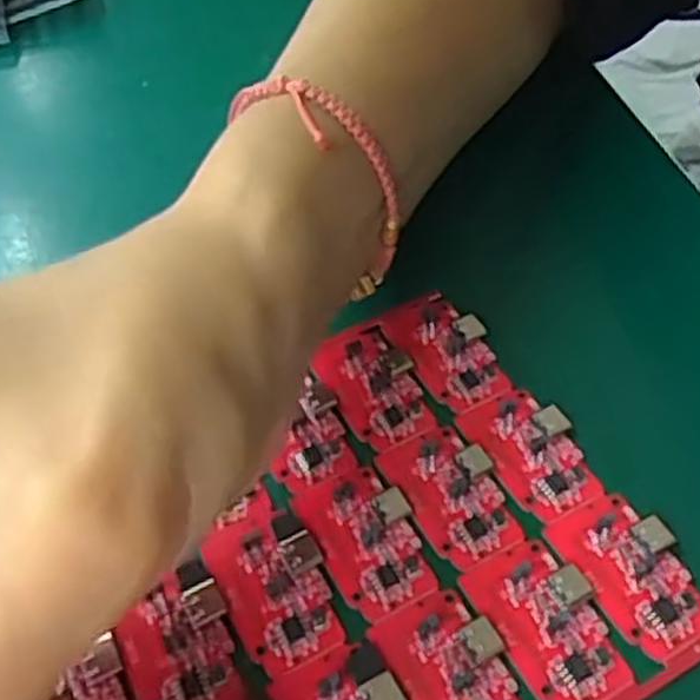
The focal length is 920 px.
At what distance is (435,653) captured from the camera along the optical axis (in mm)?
189

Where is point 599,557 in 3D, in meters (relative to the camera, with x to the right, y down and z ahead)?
(0.054, 0.045, 0.200)

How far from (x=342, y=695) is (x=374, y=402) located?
0.236 feet

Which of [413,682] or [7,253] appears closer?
[413,682]

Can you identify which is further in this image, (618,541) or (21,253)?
(21,253)

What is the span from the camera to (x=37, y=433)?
0.12m

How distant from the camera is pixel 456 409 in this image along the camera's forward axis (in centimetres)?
22.9

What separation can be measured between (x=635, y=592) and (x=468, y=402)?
6.0cm

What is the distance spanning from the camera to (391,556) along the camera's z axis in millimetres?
204

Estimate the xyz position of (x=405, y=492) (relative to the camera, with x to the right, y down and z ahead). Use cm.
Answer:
(1.3, 3.2, 21.4)

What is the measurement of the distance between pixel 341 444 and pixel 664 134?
65.7 centimetres

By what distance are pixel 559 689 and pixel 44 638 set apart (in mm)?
107

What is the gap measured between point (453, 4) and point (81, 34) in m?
0.19

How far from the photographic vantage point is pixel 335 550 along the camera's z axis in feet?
0.68

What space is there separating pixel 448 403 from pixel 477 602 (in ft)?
0.17

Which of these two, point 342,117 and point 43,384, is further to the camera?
point 342,117

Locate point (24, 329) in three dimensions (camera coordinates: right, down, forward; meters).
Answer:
(-0.047, -0.003, 0.135)

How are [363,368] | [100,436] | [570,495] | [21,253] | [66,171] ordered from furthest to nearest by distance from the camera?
[66,171] → [21,253] → [363,368] → [570,495] → [100,436]

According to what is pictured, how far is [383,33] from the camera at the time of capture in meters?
0.23

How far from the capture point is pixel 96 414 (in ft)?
0.41

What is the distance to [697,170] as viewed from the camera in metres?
0.78

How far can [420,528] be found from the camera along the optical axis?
0.683 ft

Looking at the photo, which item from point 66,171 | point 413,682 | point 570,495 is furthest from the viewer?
point 66,171
